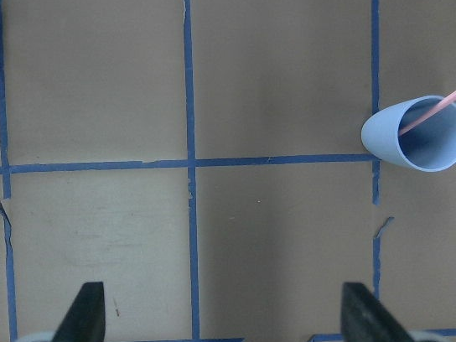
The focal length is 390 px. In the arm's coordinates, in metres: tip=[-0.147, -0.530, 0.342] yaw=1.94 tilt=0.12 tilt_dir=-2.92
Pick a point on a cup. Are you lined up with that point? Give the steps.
Cup: pixel (427, 148)
Spot straight below the gripper: (197, 198)
Error right in the image: about 0.267 m
Error up in the image: about 0.059 m
Image right, in the arm's axes = (cos(yaw), sin(yaw)) = (cos(1.94), sin(1.94)) = (-0.361, 0.933)
Image up, in the arm's axes = (-sin(yaw), cos(yaw)) = (-0.933, -0.361)
Move = error right * image right + error up * image up = 0.267 * (-0.361, 0.933) + 0.059 * (-0.933, -0.361) = (-0.151, 0.228) m
Target = tip + move = (-0.147, -0.530) + (-0.151, 0.228) = (-0.298, -0.302) m
Distance to move = sqrt((-0.151)^2 + 0.228^2) = 0.273 m
Lined up (within 0.02 m)? 0.273 >= 0.02, so no
